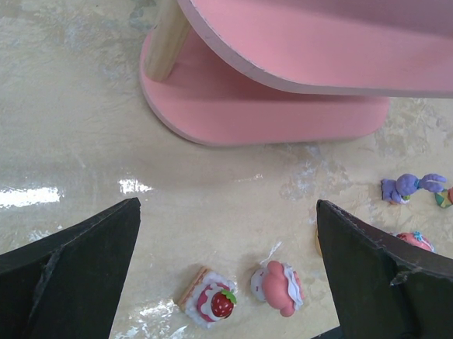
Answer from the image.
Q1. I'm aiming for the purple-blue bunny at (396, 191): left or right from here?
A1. right

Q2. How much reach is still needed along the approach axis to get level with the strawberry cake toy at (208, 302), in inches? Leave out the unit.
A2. 0.2

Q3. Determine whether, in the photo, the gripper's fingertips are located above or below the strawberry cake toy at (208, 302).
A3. above

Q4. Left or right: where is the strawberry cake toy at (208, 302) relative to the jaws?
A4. left

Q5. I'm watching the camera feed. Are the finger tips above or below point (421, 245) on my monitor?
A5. above

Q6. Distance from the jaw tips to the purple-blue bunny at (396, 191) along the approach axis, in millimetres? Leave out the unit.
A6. 187

